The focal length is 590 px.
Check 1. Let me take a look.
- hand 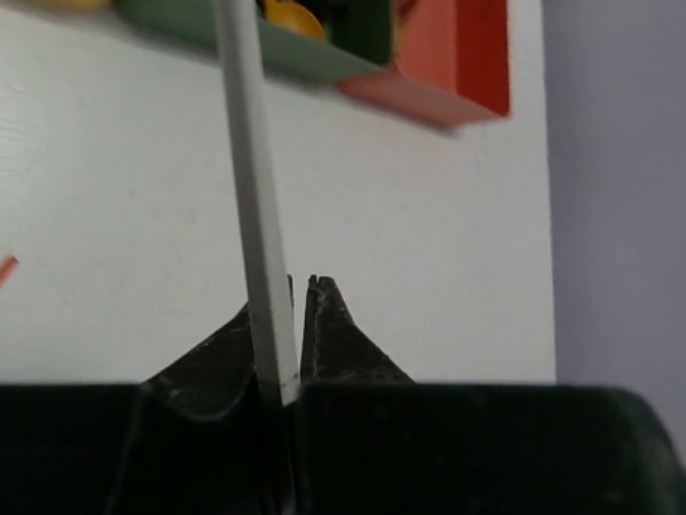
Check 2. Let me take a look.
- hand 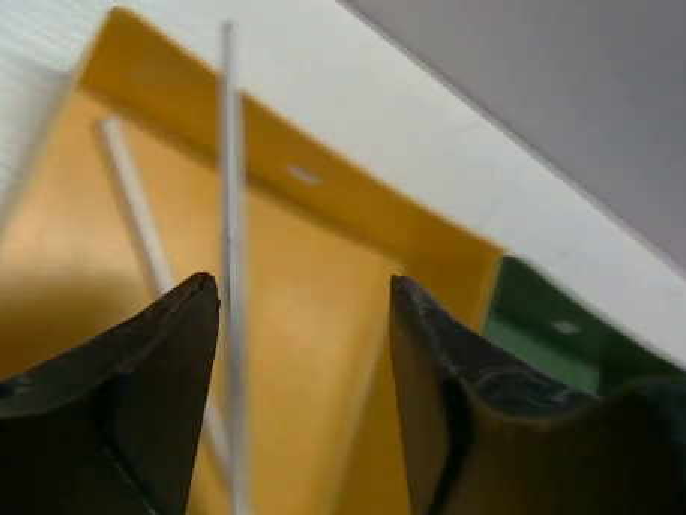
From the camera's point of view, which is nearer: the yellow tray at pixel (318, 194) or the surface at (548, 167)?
The yellow tray at pixel (318, 194) is in front.

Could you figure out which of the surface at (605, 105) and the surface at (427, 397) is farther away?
The surface at (605, 105), by depth.

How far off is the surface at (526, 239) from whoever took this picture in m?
0.371 meters from the camera.

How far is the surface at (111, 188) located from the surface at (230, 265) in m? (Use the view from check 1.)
It's about 0.091 meters.

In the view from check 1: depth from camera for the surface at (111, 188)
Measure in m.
Roughly 0.311 meters from the viewpoint.

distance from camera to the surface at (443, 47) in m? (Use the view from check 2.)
Roughly 0.306 meters from the viewpoint.

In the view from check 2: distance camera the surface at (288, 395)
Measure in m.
Maybe 0.265 meters.

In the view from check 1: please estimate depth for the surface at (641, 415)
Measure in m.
Around 0.034 meters.

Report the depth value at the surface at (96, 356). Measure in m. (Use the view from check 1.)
0.305 meters or so.

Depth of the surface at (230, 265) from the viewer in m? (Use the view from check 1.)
Roughly 0.372 meters.

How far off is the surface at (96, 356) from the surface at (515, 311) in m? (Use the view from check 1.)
It comes to 0.489 meters.

